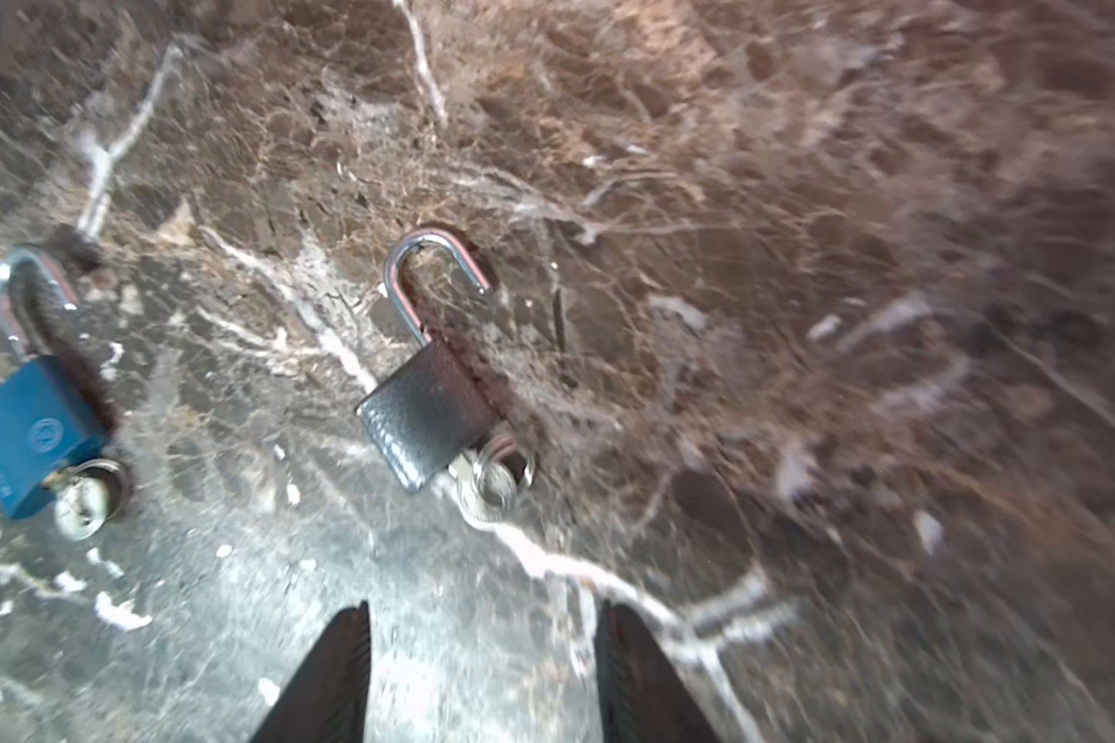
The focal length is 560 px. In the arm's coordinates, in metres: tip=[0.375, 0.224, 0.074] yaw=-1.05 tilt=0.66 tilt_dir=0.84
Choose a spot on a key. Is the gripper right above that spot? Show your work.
Key: pixel (84, 500)
Going straight down, the gripper lands at: (526, 549)
Error right in the image ≈ -0.142 m
Error up in the image ≈ 0.010 m
Image right, in the arm's axes = (cos(yaw), sin(yaw)) = (cos(-1.05), sin(-1.05)) = (0.498, -0.867)
Image up, in the arm's axes = (-sin(yaw), cos(yaw)) = (0.867, 0.498)
Move = error right × image right + error up × image up = -0.142 × (0.498, -0.867) + 0.010 × (0.867, 0.498) = (-0.062, 0.128) m
Goal = tip + move = (0.375, 0.224) + (-0.062, 0.128) = (0.313, 0.352) m
Length of the move = √((-0.062)² + 0.128²) = 0.142 m
Lined up (within 0.02 m)? 0.142 ≥ 0.02, so no
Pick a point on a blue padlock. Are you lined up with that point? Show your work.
Blue padlock: pixel (37, 435)
Going straight down, the gripper lands at: (526, 549)
Error right in the image ≈ -0.154 m
Error up in the image ≈ 0.029 m
Image right, in the arm's axes = (cos(yaw), sin(yaw)) = (cos(-1.05), sin(-1.05)) = (0.498, -0.867)
Image up, in the arm's axes = (-sin(yaw), cos(yaw)) = (0.867, 0.498)
Move = error right × image right + error up × image up = -0.154 × (0.498, -0.867) + 0.029 × (0.867, 0.498) = (-0.052, 0.148) m
Goal = tip + move = (0.375, 0.224) + (-0.052, 0.148) = (0.323, 0.372) m
Length of the move = √((-0.052)² + 0.148²) = 0.157 m
Lined up (within 0.02 m)? 0.157 ≥ 0.02, so no
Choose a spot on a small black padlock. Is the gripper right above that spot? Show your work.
Small black padlock: pixel (429, 414)
Going straight down, the gripper lands at: (526, 549)
Error right in the image ≈ -0.023 m
Error up in the image ≈ 0.034 m
Image right, in the arm's axes = (cos(yaw), sin(yaw)) = (cos(-1.05), sin(-1.05)) = (0.498, -0.867)
Image up, in the arm's axes = (-sin(yaw), cos(yaw)) = (0.867, 0.498)
Move = error right × image right + error up × image up = -0.023 × (0.498, -0.867) + 0.034 × (0.867, 0.498) = (0.018, 0.037) m
Goal = tip + move = (0.375, 0.224) + (0.018, 0.037) = (0.393, 0.261) m
Length of the move = √(0.018² + 0.037²) = 0.041 m
Lined up (within 0.02 m)? 0.041 ≥ 0.02, so no
